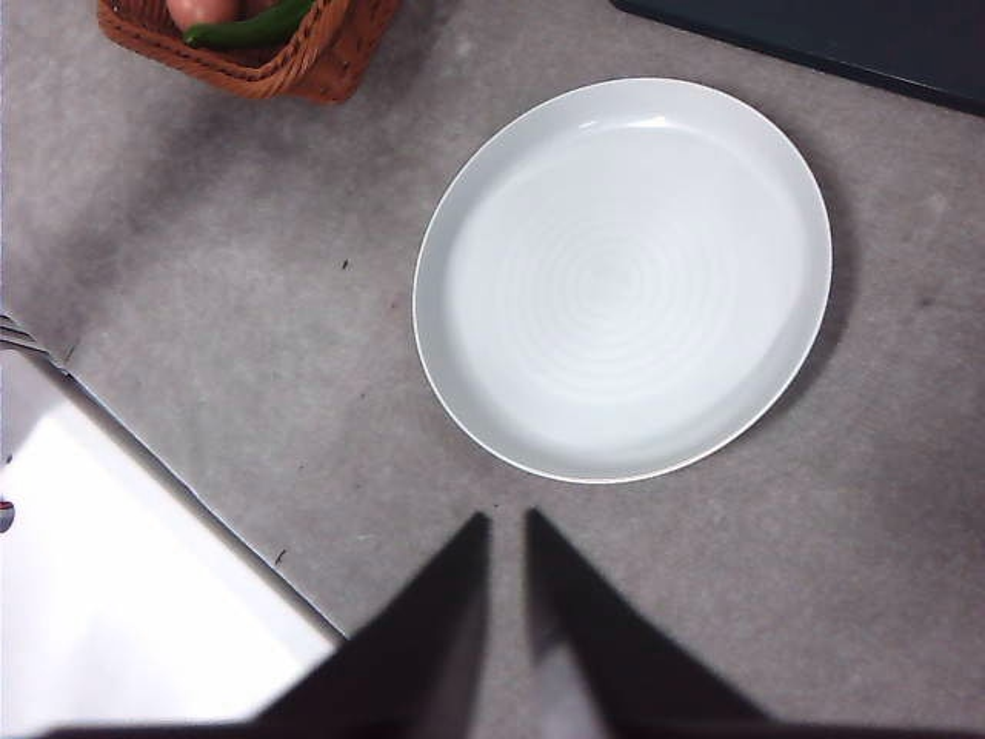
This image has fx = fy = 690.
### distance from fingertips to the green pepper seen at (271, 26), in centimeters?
37.7

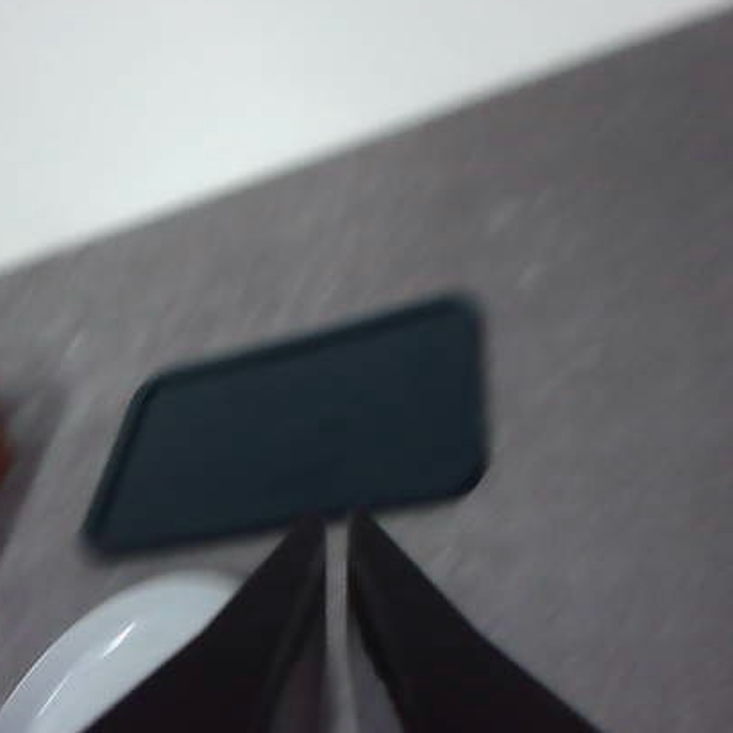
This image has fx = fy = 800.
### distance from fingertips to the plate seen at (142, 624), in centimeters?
35.5

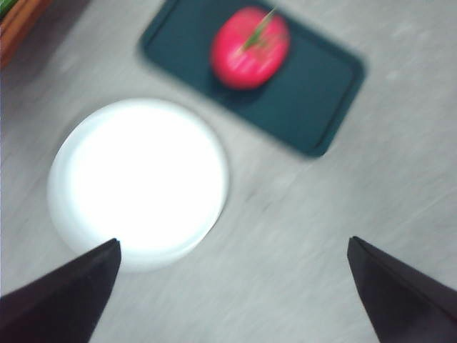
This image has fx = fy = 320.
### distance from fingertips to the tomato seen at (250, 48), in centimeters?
27.0

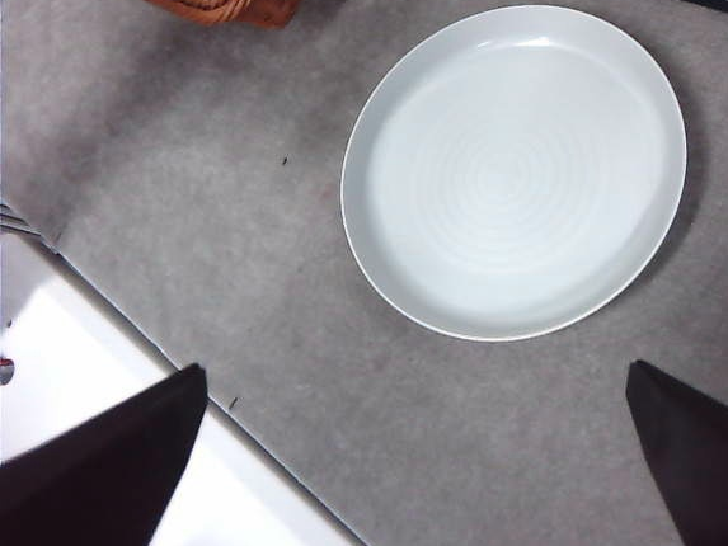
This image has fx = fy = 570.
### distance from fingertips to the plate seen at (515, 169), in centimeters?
21.1

